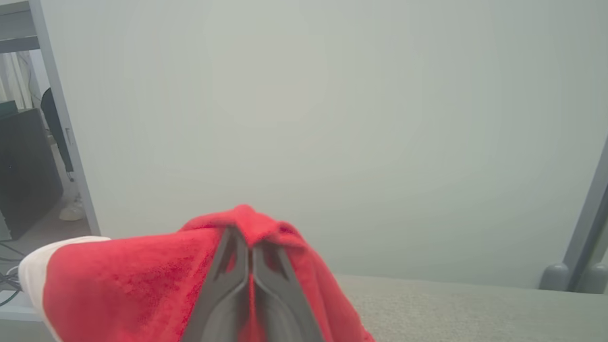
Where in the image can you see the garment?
(134, 314)

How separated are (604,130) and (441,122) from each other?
25.7 centimetres

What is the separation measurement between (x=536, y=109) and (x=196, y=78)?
57.1 centimetres

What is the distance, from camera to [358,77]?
23.26 inches

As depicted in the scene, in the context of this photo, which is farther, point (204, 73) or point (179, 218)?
point (179, 218)

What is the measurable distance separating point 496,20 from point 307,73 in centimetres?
29.3

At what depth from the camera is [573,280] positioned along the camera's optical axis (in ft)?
2.22

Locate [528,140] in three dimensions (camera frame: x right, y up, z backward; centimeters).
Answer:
(37.0, 4.8, -60.3)

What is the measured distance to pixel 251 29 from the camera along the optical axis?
22.54 inches

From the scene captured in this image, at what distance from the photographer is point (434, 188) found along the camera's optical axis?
63.5 centimetres

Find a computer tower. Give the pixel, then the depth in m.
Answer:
(16, 171), 1.084 m

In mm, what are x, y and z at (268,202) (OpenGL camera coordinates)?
(-71, -63, -661)

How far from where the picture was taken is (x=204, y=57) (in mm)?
587

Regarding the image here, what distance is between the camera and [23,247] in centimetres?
100.2

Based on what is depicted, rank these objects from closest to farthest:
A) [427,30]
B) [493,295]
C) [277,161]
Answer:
[493,295] < [427,30] < [277,161]

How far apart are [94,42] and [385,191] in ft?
1.98

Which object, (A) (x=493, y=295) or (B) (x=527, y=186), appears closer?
(A) (x=493, y=295)

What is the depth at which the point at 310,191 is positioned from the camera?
2.137 ft

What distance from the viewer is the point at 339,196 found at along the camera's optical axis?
2.132ft
